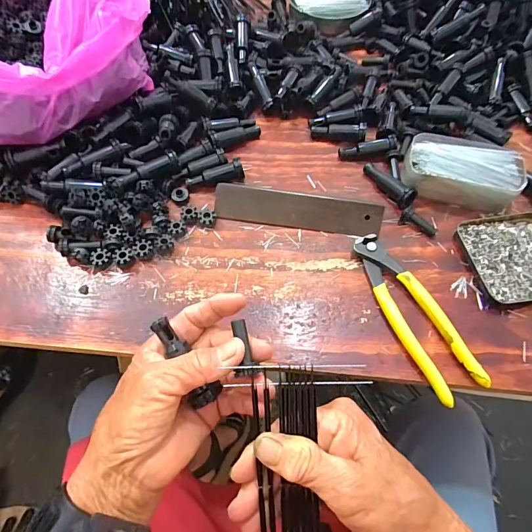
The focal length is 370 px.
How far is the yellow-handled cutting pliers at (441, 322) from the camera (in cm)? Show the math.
Edge pixels: (376, 235), (482, 386)
Real size across the line of sight ≈ 17.0 cm
Size in pixels = √((482 − 376)² + (386 − 235)²) = 184 px
Depth = focal length × real size ÷ size in pixels = 370 × 17.0 ÷ 184 = 34.2 cm
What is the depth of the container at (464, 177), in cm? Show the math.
Edge pixels: (404, 158), (525, 186)
Real size across the line of sight ≈ 13.9 cm
Size in pixels = √((525 − 404)² + (186 − 158)²) = 124 px
Depth = focal length × real size ÷ size in pixels = 370 × 13.9 ÷ 124 = 41.5 cm
